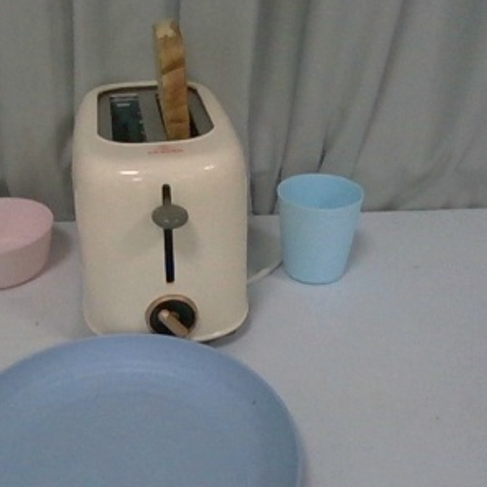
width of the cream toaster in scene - 4.9 inches
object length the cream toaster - 7.3 inches
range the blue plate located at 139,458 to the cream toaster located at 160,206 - 6.6 inches
